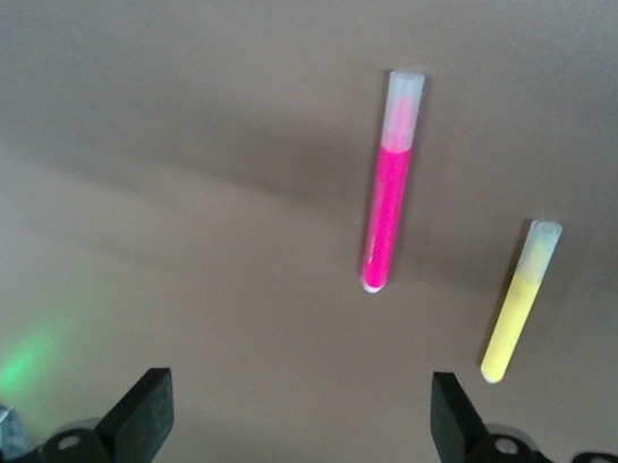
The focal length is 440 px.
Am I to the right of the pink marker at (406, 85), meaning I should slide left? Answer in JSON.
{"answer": false}

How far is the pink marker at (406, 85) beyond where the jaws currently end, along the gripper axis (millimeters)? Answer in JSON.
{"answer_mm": 47}

